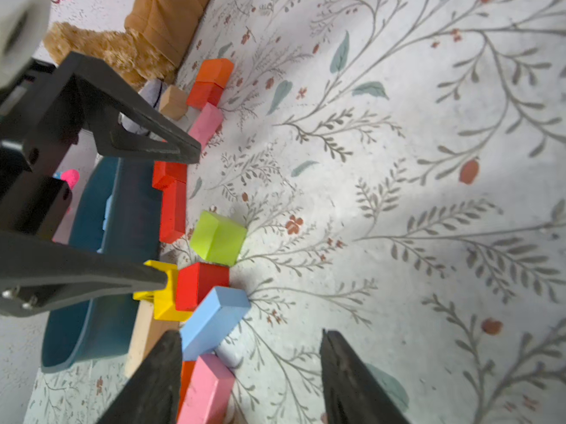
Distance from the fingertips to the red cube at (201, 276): 5 inches.
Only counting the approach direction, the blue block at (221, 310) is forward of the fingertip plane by 3 inches.
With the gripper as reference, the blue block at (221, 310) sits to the left.
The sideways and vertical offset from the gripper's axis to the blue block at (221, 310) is 1 inch to the left and 3 inches down.
